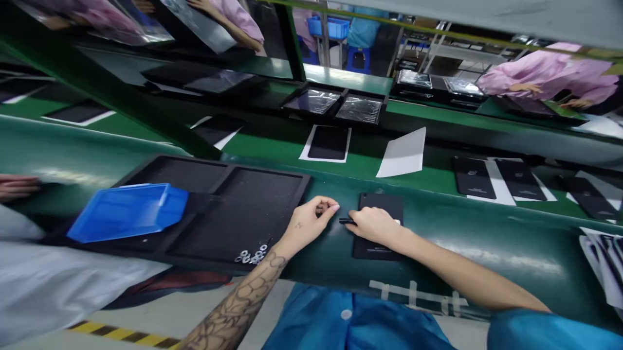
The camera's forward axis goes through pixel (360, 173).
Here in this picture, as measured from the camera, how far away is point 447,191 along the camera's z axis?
0.485m

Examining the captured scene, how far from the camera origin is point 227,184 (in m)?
0.418

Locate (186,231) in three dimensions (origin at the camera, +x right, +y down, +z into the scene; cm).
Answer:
(-39.9, 17.7, 34.9)

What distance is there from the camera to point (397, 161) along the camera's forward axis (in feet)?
1.522

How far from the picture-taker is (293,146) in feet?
1.771

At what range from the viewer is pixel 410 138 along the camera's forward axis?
0.506 metres

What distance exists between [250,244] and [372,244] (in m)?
0.282

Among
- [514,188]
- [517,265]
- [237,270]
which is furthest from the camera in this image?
[514,188]

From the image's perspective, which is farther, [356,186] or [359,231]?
[356,186]

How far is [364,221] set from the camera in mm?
318

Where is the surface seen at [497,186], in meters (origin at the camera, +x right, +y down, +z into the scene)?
(0.477, 0.058, 0.526)

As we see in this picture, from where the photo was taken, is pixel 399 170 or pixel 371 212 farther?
pixel 399 170

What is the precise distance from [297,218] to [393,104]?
0.769m

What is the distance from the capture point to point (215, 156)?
0.441 m

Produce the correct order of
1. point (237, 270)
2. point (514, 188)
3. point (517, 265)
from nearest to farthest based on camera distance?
point (237, 270), point (517, 265), point (514, 188)

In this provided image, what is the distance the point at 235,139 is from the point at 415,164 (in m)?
0.611

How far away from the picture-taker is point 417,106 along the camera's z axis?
0.759 metres

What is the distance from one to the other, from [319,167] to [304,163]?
5.5 centimetres

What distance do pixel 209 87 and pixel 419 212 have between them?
3.381 feet

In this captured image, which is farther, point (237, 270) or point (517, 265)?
point (517, 265)

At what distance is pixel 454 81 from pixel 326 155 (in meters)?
0.891

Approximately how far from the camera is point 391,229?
0.294 meters

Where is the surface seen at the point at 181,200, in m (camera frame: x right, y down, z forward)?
(-0.441, 0.089, 0.375)
